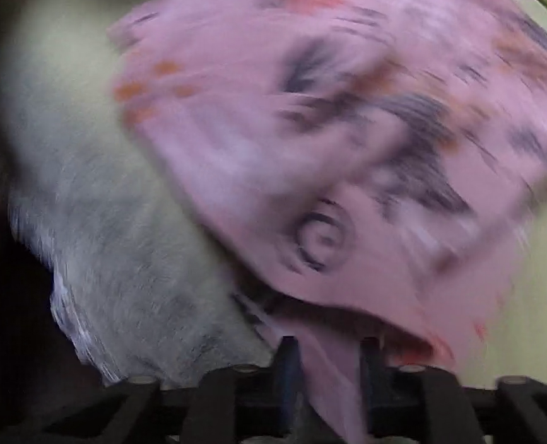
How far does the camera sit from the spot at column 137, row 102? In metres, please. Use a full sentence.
The depth of the spot at column 137, row 102 is 0.191 metres.
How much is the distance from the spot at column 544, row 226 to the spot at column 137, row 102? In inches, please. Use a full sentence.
The distance from the spot at column 544, row 226 to the spot at column 137, row 102 is 9.2 inches.
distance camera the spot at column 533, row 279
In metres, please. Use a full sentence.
The spot at column 533, row 279 has a depth from the camera of 0.227 metres.
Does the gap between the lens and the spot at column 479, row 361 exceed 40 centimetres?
nope
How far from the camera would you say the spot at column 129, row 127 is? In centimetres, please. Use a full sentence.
In this image, the depth of the spot at column 129, row 127 is roughly 18.9 centimetres.
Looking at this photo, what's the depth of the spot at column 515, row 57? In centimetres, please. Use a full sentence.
Measured from the camera, the spot at column 515, row 57 is 30.6 centimetres away.
